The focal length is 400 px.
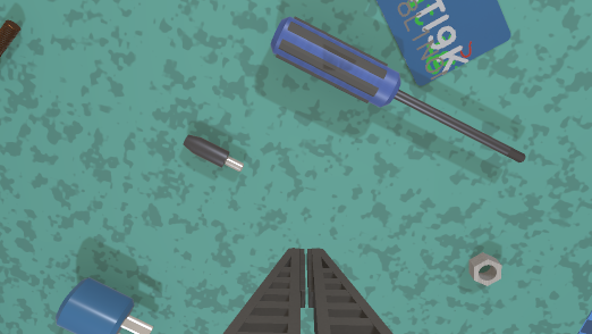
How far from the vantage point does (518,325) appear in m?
0.268

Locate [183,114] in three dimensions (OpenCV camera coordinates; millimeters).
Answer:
(-66, -31, 235)

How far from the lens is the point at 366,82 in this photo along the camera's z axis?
0.671 ft

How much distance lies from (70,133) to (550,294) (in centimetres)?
31.4

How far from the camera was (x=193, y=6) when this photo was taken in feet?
0.712

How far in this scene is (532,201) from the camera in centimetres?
24.2

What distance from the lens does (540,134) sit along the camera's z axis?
0.230 metres

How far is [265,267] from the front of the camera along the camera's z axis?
0.263 m

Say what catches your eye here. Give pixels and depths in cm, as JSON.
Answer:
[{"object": "screwdriver", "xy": [361, 75], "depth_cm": 20.4}, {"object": "card", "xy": [436, 7], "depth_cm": 21.2}, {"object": "nut", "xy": [488, 275], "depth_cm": 25.4}, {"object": "plug", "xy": [211, 152], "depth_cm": 23.1}]

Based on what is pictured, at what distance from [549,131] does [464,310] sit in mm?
124

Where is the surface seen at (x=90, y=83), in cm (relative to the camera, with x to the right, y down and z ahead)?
(-12.0, -4.8, 23.2)

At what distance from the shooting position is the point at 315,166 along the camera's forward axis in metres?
0.242

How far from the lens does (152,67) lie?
228mm
